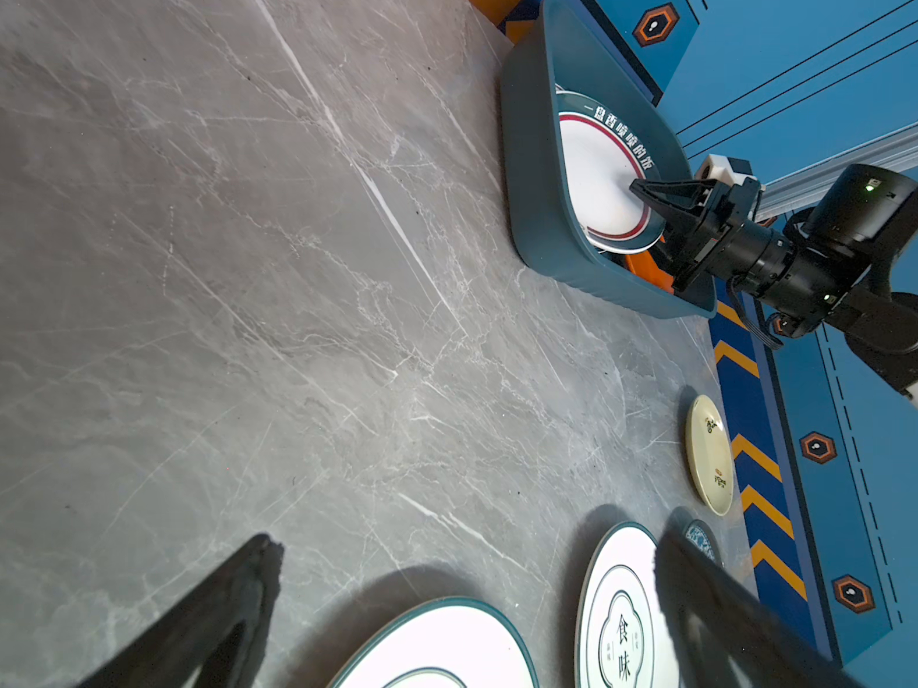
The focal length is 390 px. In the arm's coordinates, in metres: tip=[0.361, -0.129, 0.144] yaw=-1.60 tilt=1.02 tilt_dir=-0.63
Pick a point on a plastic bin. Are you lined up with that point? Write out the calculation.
Plastic bin: pixel (561, 31)
Spot straight below the gripper: (277, 516)
Error right in the image ≈ 0.189 m
Error up in the image ≈ 0.400 m
Image right, in the arm's axes = (cos(yaw), sin(yaw)) = (cos(-1.60), sin(-1.60)) = (-0.029, -1.000)
Image up, in the arm's axes = (-sin(yaw), cos(yaw)) = (1.000, -0.029)
Move = error right × image right + error up × image up = 0.189 × (-0.029, -1.000) + 0.400 × (1.000, -0.029) = (0.395, -0.201) m
New position = tip + move = (0.361, -0.129) + (0.395, -0.201) = (0.756, -0.330) m
Length of the move = √(0.395² + (-0.201)²) = 0.443 m
Lined up (within 0.02 m)? 0.443 ≥ 0.02, so no
